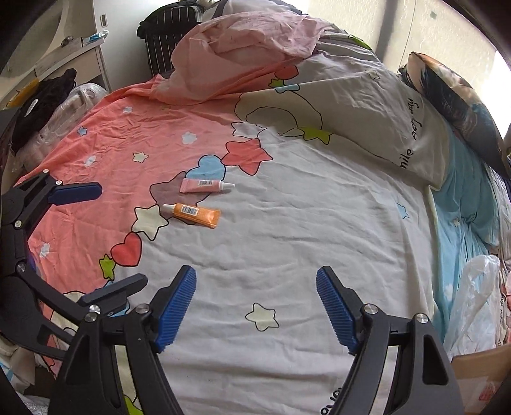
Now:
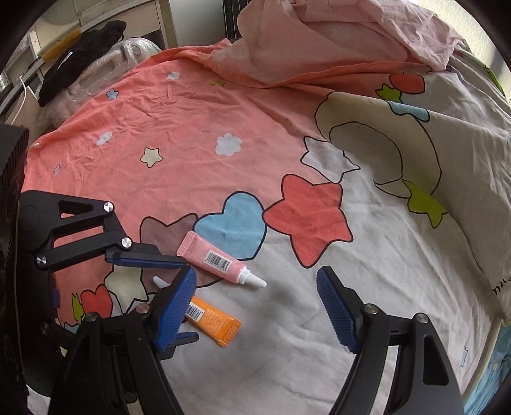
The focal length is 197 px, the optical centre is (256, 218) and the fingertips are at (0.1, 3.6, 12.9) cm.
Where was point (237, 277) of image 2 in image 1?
[219, 185]
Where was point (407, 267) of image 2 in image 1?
[313, 164]
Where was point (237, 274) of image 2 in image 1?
[218, 183]
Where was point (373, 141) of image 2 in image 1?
[273, 113]
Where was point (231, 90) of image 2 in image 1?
[177, 109]
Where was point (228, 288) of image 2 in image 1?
[215, 196]
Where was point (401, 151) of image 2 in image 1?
[292, 113]
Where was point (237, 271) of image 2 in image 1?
[218, 182]
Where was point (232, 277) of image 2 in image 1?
[216, 185]
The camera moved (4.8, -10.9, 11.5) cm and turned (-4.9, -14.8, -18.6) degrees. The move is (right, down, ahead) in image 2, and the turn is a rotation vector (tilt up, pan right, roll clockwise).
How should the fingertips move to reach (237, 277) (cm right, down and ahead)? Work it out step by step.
Same point in image 1: (219, 185)
Lens distortion: small
Without the rotation = (219, 185) rotated by (4.9, 14.8, 18.6) degrees = (285, 166)
Parallax in y = 166 - 277 = -111 px
Pixels from centre = 166 - 218 = -52 px
Depth = (focal length × move down - pixels from centre × move ahead) / parallax = (197 × (-10.9) - (-52) × 11.5) / (-111) = (-2147.3 - (-598)) / (-111) = -1549.3 / (-111) = 14.0 cm
Right of the camera ≈ -1.4 cm
Down from the camera ≈ 4.4 cm
Offset = (right, down, depth) - fingertips = (-1.4, 4.4, 14.0) - (0.1, 3.6, 12.9) = (-1.5, 0.8, 1.1) cm
Between the fingers? maybe
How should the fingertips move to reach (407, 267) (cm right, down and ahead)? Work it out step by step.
Same point in image 1: (313, 164)
Lens distortion: too large to triangulate
Depth ≈ 13.5 cm
Right of the camera ≈ 13.7 cm
Down from the camera ≈ 4.5 cm
Offset = (right, down, depth) - fingertips = (13.7, 4.5, 13.5) - (0.1, 3.6, 12.9) = (13.6, 0.9, 0.6) cm
Between the fingers? no
